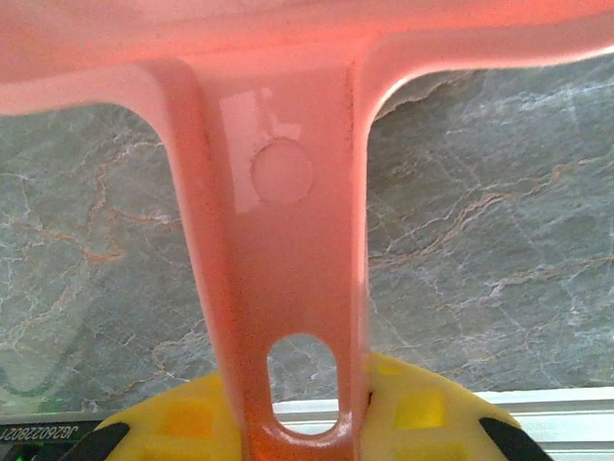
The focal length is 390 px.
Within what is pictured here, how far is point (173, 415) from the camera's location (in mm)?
71

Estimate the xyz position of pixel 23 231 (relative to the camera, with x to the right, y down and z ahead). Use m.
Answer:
(-0.089, 0.000, 0.119)

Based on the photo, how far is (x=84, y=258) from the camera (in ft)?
0.404

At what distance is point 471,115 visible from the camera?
8.6 cm

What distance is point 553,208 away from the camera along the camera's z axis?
9.7 cm

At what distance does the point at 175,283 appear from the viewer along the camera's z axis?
4.95 inches

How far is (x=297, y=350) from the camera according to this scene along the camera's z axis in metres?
0.141

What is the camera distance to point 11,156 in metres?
0.103

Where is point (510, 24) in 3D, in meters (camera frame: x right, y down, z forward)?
(0.034, -0.035, 0.066)

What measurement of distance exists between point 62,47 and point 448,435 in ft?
0.338

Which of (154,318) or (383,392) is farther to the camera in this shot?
(154,318)

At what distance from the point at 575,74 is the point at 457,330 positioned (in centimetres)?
8.0

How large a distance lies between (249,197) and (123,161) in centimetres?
5.2

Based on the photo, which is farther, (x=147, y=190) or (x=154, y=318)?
(x=154, y=318)

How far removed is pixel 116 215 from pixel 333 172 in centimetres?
7.6

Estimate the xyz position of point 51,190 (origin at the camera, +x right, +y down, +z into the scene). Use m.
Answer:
(-0.073, -0.011, 0.108)

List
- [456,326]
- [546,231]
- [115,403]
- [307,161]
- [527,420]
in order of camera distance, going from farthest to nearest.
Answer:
1. [115,403]
2. [527,420]
3. [456,326]
4. [546,231]
5. [307,161]

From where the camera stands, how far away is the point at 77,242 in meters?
0.119

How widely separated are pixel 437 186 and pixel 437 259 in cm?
2.4

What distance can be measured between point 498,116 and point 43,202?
0.403 feet

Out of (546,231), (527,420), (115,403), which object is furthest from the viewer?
(115,403)

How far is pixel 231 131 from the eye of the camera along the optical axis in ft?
0.209

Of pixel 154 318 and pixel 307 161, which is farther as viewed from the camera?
pixel 154 318
